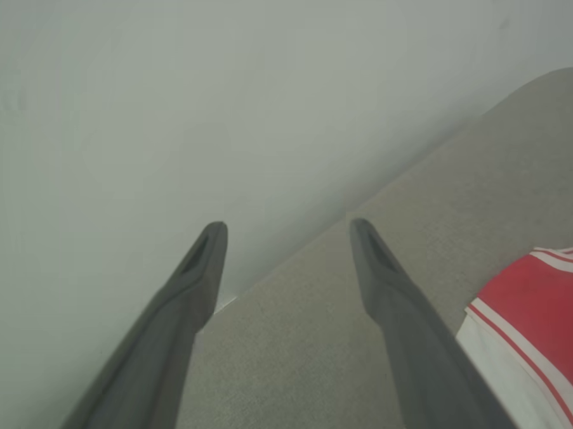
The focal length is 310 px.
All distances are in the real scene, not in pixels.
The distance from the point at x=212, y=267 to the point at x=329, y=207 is 19 inches.
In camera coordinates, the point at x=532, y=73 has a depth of 23 inches.
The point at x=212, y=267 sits 4 inches from the camera.
